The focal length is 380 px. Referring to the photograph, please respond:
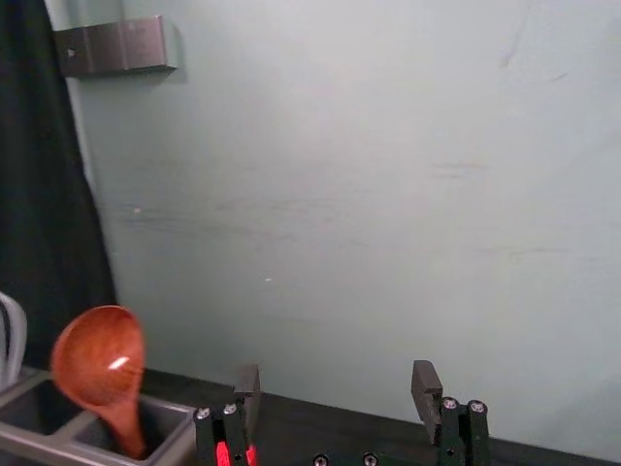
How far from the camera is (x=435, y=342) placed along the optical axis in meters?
0.751

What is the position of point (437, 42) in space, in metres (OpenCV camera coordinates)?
(0.204, -0.307, 0.608)

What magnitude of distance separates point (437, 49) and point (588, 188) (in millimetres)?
327

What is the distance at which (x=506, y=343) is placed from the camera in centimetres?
70.9

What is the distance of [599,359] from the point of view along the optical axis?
2.188ft

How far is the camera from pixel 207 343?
0.922m

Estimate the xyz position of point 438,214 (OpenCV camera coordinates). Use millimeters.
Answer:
(229, -35, 681)

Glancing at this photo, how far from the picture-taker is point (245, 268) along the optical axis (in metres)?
0.834

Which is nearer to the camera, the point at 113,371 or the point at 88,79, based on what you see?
the point at 113,371

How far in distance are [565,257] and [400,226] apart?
277 mm

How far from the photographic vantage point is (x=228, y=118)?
751 mm

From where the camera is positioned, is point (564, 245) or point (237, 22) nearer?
point (564, 245)

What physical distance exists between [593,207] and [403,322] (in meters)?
0.379

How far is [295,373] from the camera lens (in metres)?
0.870

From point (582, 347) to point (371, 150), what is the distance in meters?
0.511

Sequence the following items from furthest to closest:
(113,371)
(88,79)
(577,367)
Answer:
(88,79)
(577,367)
(113,371)

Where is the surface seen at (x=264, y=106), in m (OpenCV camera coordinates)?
(-0.086, -0.242, 0.722)

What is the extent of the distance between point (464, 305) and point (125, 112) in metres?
0.797

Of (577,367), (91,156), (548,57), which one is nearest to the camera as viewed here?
(548,57)

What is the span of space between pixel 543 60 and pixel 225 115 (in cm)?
55.0

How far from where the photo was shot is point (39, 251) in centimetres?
84.3

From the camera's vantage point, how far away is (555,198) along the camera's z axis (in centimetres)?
61.7

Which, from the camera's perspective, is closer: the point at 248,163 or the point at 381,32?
the point at 381,32
